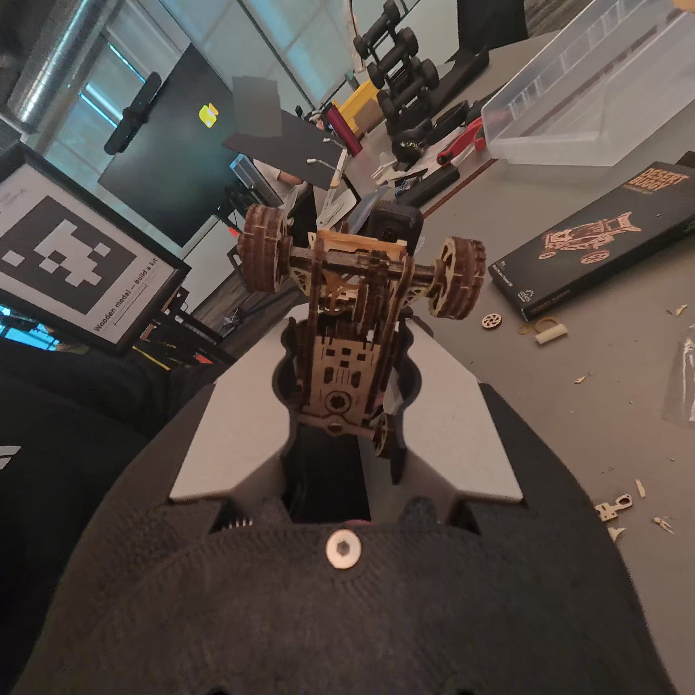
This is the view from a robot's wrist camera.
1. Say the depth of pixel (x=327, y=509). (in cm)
34.0 centimeters
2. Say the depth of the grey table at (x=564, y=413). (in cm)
24.6 centimeters
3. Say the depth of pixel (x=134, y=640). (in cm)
4.0 centimeters
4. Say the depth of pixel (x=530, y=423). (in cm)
25.8 centimeters
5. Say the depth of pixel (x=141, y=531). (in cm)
5.5 centimeters
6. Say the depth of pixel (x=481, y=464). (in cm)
6.8 centimeters
